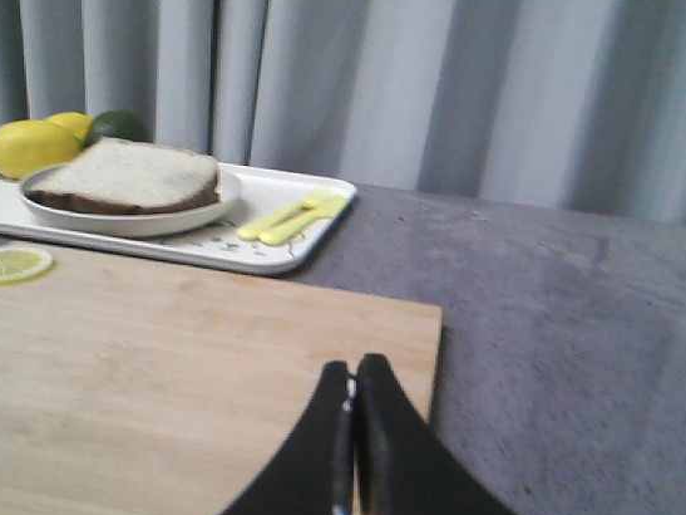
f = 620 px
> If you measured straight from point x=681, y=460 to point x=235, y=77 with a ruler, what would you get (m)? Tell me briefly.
About 0.634 metres apart.
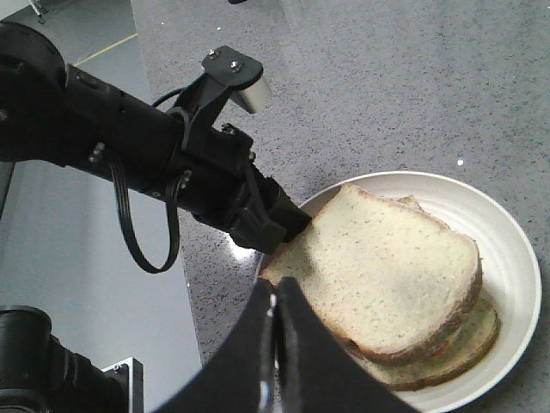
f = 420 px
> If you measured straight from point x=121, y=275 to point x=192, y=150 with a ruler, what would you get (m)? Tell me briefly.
About 1.607 metres apart.
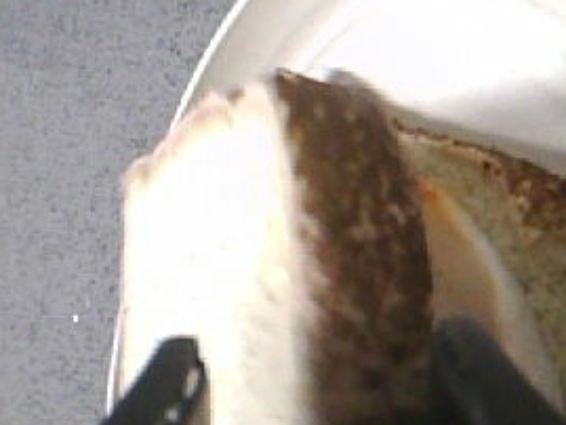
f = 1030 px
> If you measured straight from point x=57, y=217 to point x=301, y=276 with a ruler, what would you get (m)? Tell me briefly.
About 0.349 metres apart.
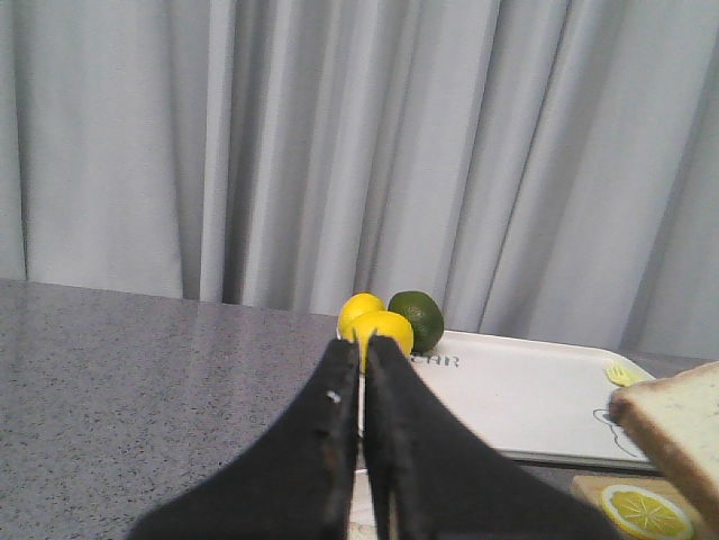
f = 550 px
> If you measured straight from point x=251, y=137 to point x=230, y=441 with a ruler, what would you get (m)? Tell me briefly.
About 0.419 metres apart.
